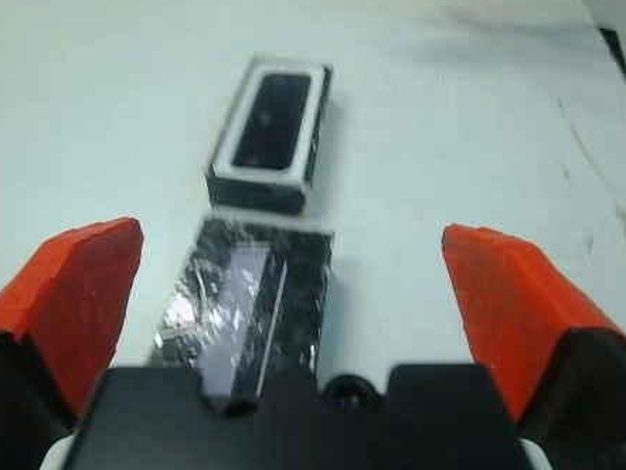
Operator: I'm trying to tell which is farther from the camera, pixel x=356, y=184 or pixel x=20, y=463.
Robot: pixel x=356, y=184
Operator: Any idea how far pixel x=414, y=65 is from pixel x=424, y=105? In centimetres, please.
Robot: around 5.1 centimetres
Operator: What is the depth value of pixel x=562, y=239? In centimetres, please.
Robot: around 21.9 centimetres
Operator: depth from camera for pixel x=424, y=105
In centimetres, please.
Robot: around 29.3 centimetres
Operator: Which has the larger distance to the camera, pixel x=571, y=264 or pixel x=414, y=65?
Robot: pixel x=414, y=65
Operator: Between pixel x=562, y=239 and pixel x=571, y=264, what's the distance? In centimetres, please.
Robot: around 1.6 centimetres
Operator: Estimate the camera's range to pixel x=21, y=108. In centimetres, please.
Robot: around 26.4 centimetres
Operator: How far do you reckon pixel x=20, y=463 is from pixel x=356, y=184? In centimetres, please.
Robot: around 19.5 centimetres
